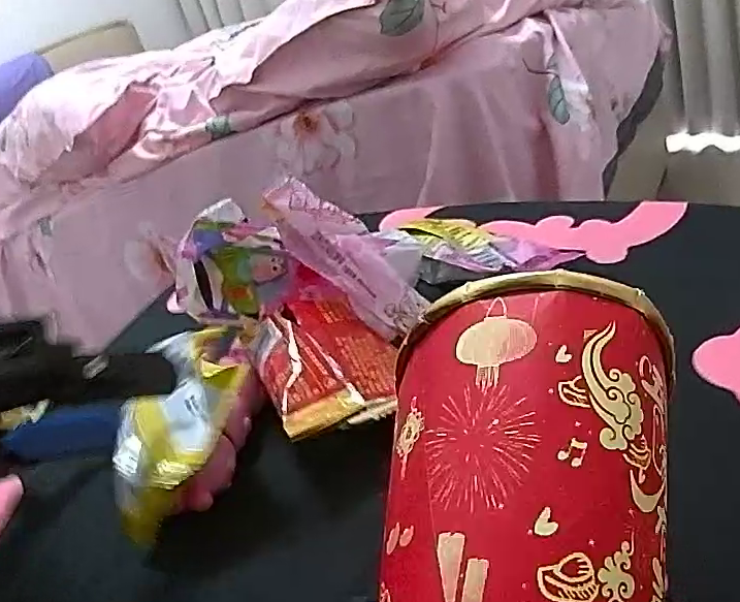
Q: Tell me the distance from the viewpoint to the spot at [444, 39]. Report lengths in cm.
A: 56.9 centimetres
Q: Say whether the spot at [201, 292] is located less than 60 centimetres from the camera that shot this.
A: yes
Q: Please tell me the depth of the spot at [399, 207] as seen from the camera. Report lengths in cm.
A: 62.8 centimetres
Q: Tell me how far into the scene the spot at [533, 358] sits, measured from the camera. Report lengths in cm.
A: 10.0 centimetres
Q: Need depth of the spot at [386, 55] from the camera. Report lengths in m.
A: 0.560 metres
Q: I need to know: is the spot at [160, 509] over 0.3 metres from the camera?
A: no
